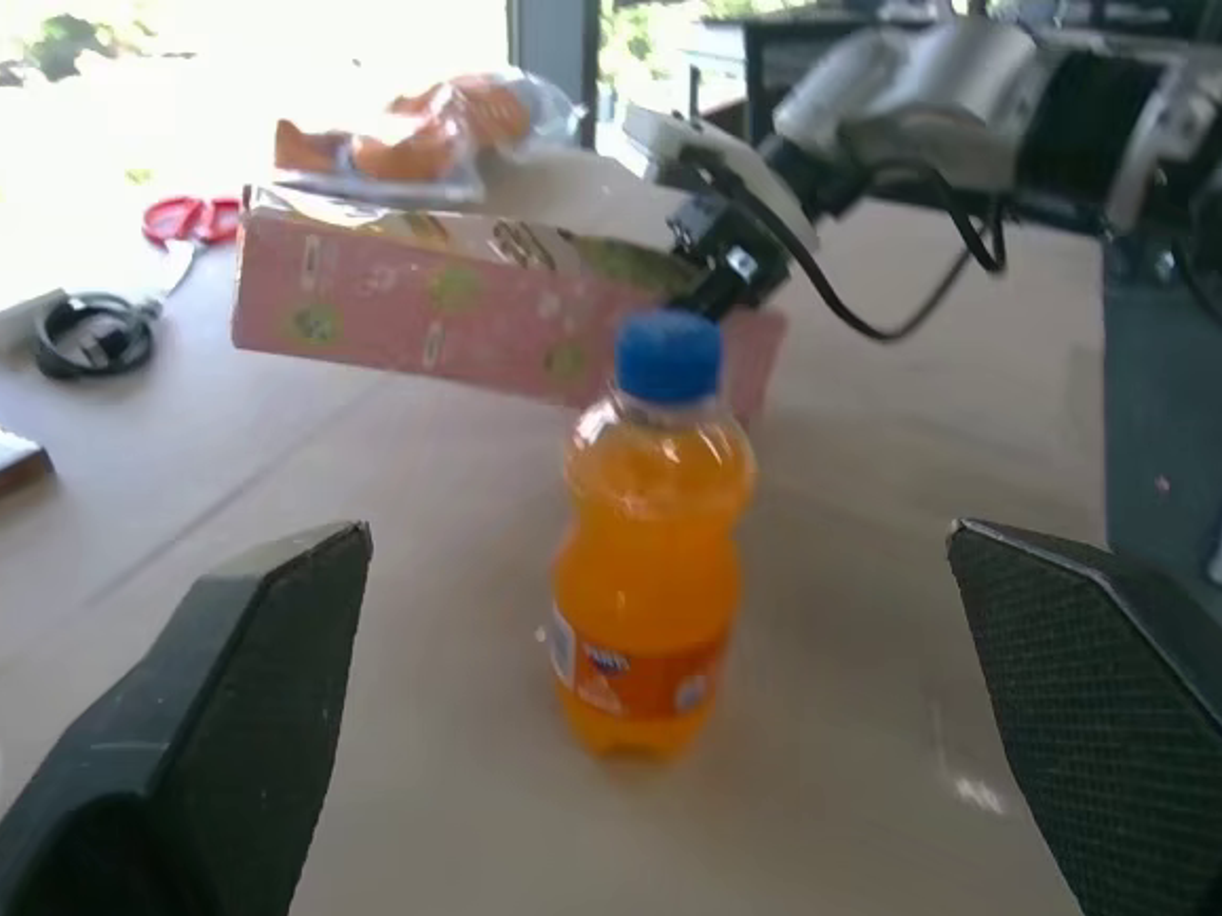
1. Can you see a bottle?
yes
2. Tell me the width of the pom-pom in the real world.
I don't see any pom-pom in this image.
